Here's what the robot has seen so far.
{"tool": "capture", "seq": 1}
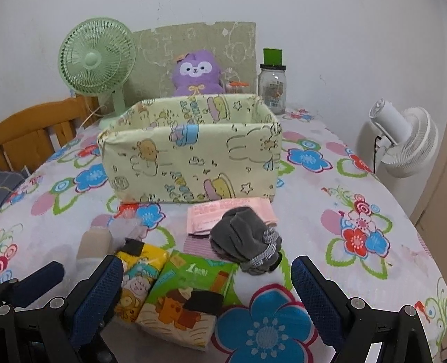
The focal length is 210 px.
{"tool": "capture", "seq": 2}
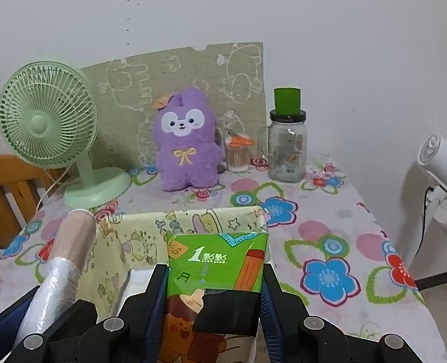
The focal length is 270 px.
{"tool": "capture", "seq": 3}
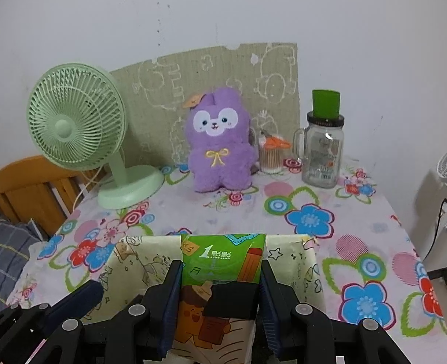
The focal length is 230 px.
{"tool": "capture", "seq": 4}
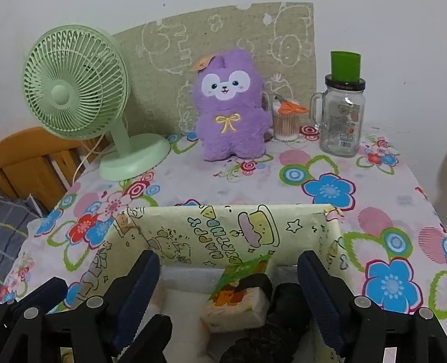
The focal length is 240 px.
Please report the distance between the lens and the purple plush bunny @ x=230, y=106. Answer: 401 mm
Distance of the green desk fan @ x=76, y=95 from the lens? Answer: 301 mm
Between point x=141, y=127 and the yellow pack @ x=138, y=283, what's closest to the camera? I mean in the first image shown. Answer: The yellow pack @ x=138, y=283
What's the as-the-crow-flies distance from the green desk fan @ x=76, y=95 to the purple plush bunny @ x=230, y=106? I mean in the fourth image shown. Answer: 261 mm
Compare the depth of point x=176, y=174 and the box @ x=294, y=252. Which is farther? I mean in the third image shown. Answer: Point x=176, y=174
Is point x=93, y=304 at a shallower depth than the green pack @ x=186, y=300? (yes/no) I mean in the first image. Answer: Yes
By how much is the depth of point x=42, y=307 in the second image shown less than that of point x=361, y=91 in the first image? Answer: 545 mm
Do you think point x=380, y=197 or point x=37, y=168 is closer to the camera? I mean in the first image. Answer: Point x=380, y=197
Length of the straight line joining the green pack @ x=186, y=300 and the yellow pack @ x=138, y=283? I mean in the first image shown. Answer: 41 mm
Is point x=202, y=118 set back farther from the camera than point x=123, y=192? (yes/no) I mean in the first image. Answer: Yes
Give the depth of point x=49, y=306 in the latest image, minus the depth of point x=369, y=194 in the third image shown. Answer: -274 mm
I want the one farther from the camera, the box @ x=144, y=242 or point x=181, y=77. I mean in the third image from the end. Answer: Point x=181, y=77
